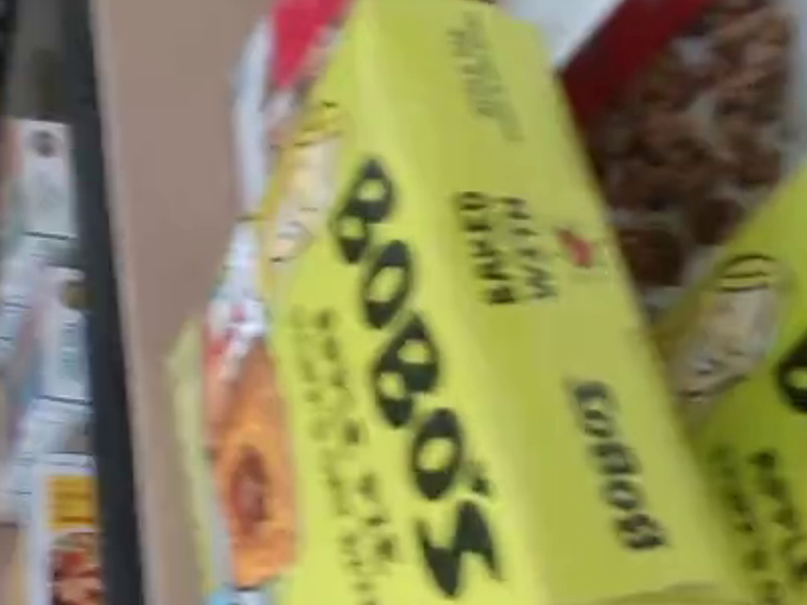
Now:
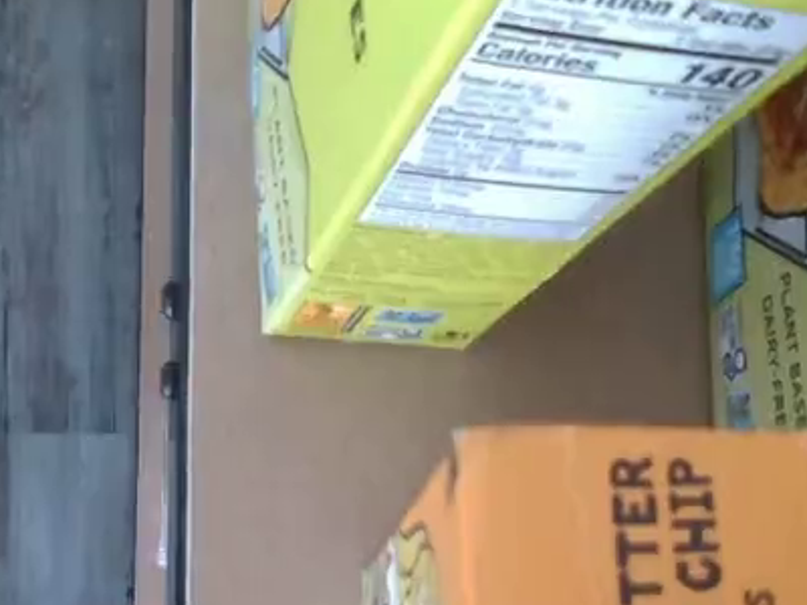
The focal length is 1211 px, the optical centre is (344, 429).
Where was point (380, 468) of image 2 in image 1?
out of view
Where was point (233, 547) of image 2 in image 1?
out of view
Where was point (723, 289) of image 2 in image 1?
out of view
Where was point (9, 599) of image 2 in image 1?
out of view
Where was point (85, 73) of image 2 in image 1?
out of view
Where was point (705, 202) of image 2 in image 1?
out of view
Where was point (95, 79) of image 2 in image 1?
out of view
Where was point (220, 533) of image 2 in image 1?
out of view
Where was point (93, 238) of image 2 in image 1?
out of view
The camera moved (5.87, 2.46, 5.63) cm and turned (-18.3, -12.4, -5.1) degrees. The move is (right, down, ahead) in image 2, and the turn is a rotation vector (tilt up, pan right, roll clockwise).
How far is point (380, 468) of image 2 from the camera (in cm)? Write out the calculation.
In image 1: out of view, so can't triangulate
Estimated depth ≈ 27.5 cm
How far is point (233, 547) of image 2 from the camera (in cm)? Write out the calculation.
In image 1: out of view, so can't triangulate
Estimated depth ≈ 26.6 cm
